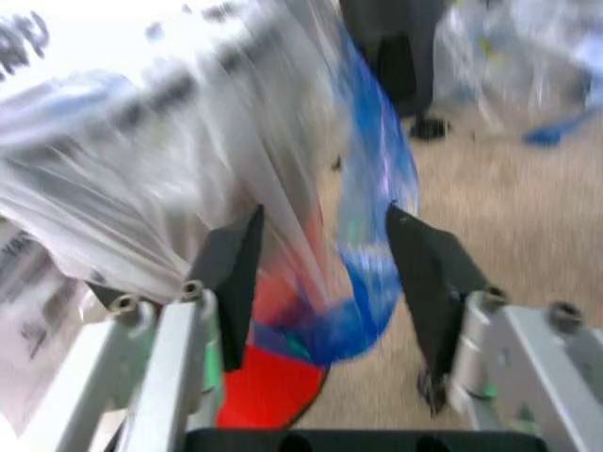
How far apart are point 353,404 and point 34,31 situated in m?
0.517

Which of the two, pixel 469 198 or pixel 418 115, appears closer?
pixel 469 198

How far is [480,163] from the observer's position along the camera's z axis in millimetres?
564

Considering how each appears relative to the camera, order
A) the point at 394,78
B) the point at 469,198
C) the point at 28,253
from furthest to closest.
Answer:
the point at 394,78
the point at 469,198
the point at 28,253

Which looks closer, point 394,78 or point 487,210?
point 487,210

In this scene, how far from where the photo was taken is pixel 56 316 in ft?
1.314

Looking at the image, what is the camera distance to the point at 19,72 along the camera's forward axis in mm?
349

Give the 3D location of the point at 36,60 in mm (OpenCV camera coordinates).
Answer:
(-307, -144, 353)

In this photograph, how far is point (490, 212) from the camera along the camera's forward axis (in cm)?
49.3

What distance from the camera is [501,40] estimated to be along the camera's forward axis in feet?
1.876

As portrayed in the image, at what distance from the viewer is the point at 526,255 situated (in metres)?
0.426

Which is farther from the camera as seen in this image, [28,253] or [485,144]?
[485,144]

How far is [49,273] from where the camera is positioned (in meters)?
0.403

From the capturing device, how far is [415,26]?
674mm

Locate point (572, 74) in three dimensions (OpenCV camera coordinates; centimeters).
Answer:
(41.7, -17.3, 46.4)

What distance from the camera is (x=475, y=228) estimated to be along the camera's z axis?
1.603 ft

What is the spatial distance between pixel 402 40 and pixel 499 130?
0.262 metres

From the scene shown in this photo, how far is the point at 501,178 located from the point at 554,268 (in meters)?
0.162

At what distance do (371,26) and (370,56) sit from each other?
0.053 m

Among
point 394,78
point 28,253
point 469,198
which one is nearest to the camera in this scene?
point 28,253

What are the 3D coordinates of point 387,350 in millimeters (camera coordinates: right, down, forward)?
(126, 134, 434)

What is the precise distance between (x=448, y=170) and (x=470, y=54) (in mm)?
209

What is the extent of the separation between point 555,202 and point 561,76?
0.155m
